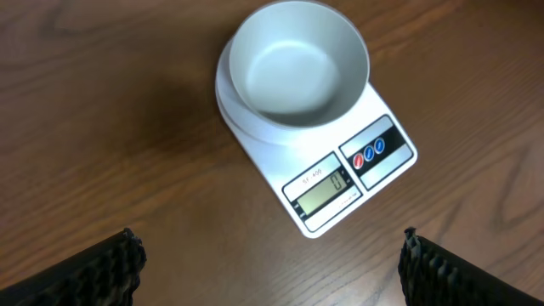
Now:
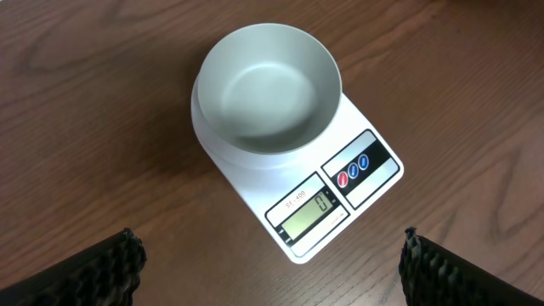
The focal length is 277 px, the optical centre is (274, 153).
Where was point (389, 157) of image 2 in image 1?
[404, 143]
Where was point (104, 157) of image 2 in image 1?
[126, 124]
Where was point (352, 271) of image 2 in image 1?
[360, 249]
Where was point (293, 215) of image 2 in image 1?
[309, 191]
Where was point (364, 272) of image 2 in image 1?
[371, 250]
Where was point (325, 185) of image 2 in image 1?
[341, 165]
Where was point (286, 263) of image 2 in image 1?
[298, 237]
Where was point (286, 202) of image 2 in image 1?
[303, 179]
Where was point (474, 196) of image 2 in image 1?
[481, 187]
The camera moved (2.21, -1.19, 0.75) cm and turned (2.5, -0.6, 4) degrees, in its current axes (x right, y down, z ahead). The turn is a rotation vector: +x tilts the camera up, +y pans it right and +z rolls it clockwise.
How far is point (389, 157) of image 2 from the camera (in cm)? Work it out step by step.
In image 1: (404, 143)
Lens distortion: small
With the camera's turn undone = (404, 143) rotated by (-2.5, 0.6, -4) degrees = (407, 146)
Disparity in x = 407 - 389 = 18 px
Pixels from centre = 407 - 274 = 133 px
Depth = (focal length · move right - pixels from centre · move ahead) / disparity = (277 · 2.21 - 133 · 0.75) / 18 = (612.17 - 99.75) / 18 = 512.42 / 18 = 28.5 cm
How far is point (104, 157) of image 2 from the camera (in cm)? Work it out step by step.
In image 1: (126, 124)
Lens distortion: small
With the camera's turn undone = (126, 124) rotated by (-2.5, 0.6, -4) degrees = (129, 146)
Disparity in x = 129 - 104 = 25 px
Pixels from centre = 129 - 274 = -145 px
Depth = (focal length · move right - pixels from centre · move ahead) / disparity = (277 · 2.21 - (-145) · 0.75) / 25 = (612.17 - (-108.75)) / 25 = 720.92 / 25 = 28.8 cm
